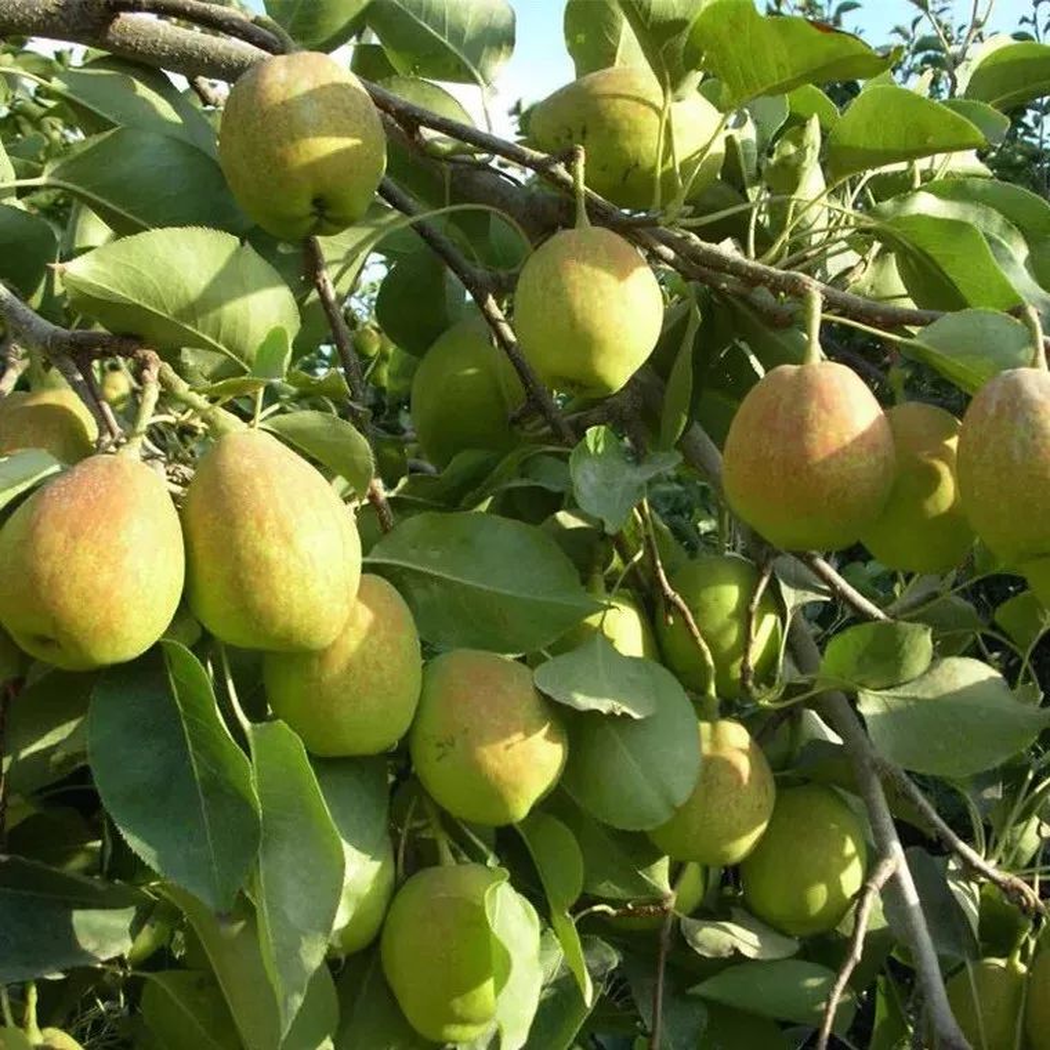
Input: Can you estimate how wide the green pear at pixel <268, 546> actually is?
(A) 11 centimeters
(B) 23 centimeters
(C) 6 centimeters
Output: C
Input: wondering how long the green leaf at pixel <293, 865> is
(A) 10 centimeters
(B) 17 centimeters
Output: A
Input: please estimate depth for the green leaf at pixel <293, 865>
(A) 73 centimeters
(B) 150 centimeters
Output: A
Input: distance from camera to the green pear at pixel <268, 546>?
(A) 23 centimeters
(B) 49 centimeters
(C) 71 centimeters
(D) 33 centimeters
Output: C
